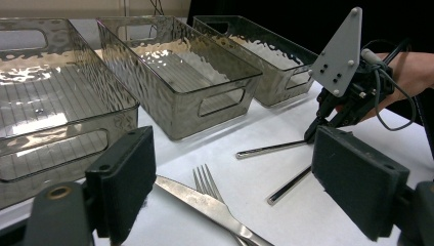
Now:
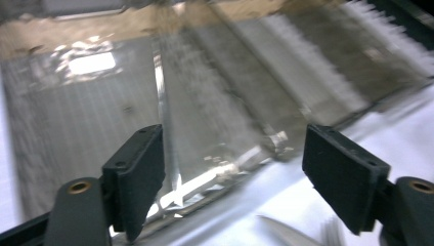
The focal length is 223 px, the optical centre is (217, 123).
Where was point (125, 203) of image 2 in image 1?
on the gripper
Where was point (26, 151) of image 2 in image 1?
out of view
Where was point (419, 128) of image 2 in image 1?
[300, 115]
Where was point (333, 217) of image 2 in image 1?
[214, 175]
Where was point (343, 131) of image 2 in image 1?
[233, 119]
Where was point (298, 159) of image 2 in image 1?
[189, 138]
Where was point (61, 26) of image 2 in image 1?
out of view
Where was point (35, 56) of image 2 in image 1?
out of view
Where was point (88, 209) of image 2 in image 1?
on the gripper
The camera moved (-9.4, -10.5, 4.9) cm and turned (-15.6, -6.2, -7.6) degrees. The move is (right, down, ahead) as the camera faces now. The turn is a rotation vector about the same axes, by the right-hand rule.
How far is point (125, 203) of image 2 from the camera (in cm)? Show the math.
Same point in image 1: it moves with the camera, so can't triangulate
Estimated depth ≈ 6.6 cm
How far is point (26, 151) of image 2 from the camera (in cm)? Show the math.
Same point in image 1: out of view, so can't triangulate
Estimated depth ≈ 13.7 cm
